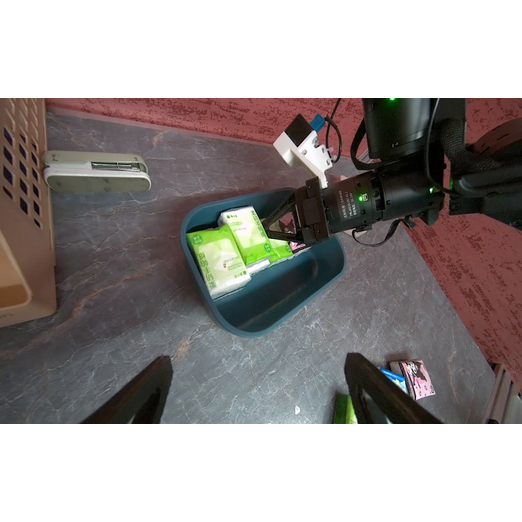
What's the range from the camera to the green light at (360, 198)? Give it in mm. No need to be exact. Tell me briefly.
Roughly 200 mm from the viewpoint.
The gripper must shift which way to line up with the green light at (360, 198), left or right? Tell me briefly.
Right, no doubt.
